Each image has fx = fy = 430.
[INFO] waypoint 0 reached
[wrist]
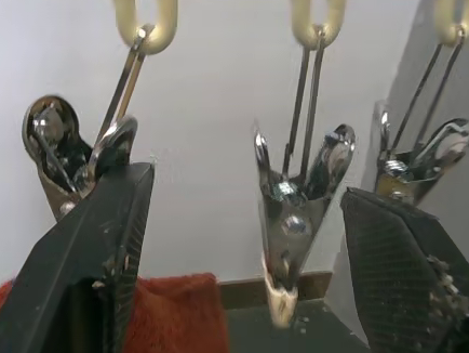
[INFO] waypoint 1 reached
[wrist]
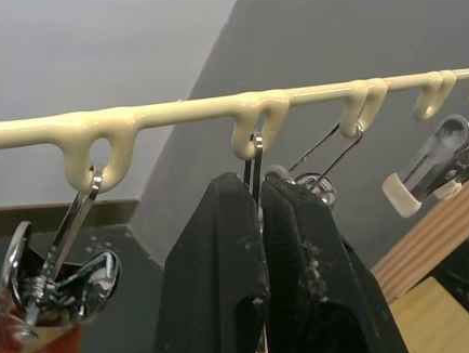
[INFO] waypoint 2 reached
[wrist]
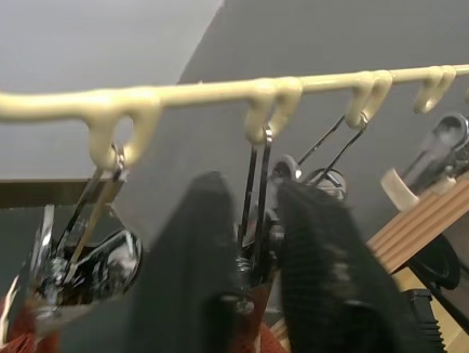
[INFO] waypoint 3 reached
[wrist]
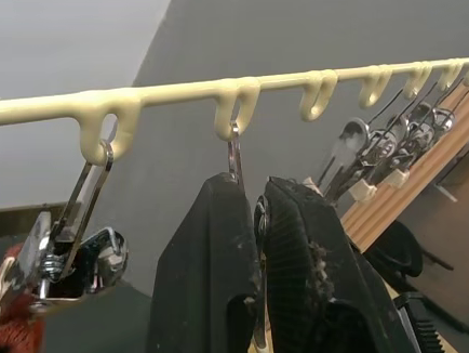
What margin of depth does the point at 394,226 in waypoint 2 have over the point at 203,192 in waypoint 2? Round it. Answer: 0.46 metres
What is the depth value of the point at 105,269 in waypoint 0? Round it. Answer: 0.06 metres
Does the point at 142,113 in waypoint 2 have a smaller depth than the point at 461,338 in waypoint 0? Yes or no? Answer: no
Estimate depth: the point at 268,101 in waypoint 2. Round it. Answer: 0.11 metres
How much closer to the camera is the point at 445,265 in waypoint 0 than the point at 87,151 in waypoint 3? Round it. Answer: 0.03 metres
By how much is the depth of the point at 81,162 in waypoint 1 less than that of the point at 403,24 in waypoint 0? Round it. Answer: 0.63 metres
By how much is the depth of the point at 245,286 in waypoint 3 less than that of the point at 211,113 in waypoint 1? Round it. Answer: 0.04 metres
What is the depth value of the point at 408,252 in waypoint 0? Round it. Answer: 0.08 metres
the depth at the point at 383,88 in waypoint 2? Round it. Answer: 0.16 metres
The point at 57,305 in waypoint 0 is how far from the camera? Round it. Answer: 0.06 metres
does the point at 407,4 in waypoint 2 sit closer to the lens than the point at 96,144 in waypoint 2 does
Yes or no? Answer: no
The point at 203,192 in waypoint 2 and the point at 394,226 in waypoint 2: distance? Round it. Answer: 0.51 metres
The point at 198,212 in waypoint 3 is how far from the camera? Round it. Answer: 0.08 metres
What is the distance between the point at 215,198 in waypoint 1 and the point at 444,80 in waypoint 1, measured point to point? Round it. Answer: 0.11 metres
